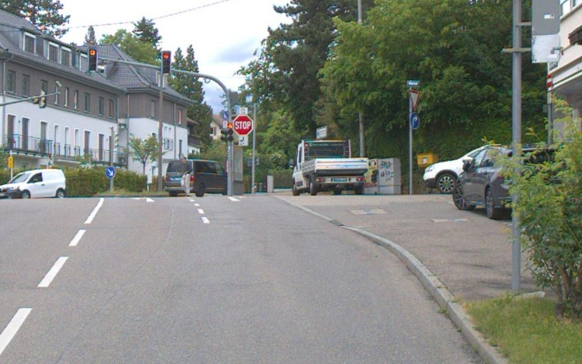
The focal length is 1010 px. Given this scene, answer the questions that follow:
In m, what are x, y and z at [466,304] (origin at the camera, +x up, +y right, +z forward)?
(-1.10, 1.65, 9.81)

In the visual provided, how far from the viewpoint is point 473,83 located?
125ft

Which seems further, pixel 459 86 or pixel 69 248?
pixel 459 86

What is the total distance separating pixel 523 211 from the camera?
8.35m

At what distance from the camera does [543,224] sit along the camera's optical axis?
7867 millimetres

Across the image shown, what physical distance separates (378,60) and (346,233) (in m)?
21.1

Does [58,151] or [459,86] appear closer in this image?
[459,86]

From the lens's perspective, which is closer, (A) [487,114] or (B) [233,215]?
(B) [233,215]

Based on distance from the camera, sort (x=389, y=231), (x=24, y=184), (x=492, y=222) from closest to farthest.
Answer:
1. (x=389, y=231)
2. (x=492, y=222)
3. (x=24, y=184)

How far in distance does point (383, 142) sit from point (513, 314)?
114 feet

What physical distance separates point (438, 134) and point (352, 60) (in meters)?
4.38

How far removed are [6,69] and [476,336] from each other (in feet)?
214

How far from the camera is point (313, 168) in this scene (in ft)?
131

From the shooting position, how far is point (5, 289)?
11.1 metres

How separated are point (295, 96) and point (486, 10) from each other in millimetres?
19777

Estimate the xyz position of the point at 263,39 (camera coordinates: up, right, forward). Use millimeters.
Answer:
(7452, -1530, 55687)

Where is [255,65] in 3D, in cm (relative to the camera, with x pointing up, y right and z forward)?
(611, -196, 5577)

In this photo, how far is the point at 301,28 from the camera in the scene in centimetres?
5444

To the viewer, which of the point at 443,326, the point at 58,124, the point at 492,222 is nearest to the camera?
the point at 443,326

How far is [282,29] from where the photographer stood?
5512 cm

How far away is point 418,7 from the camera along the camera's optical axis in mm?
37914

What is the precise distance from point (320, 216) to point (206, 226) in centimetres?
408

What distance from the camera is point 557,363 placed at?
678cm
